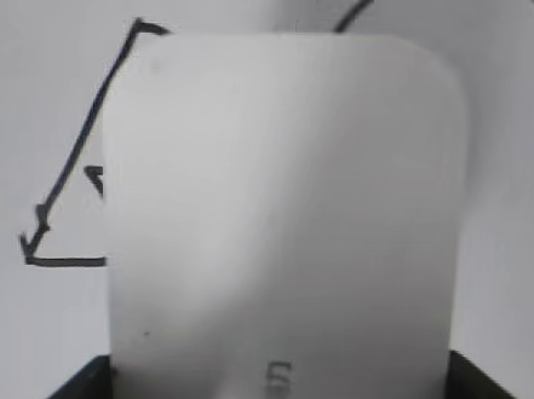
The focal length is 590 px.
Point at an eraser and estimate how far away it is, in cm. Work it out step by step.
Location: (285, 242)
Edges: (110, 307), (451, 307)
Apparent size = 451 − 110 = 341 px
Real size ≈ 5.7 cm
Depth = focal length × real size / apparent size = 590 × 5.7 / 341 = 9.9 cm
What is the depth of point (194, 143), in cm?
9.4
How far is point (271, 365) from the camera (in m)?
0.099
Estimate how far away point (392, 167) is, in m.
0.094
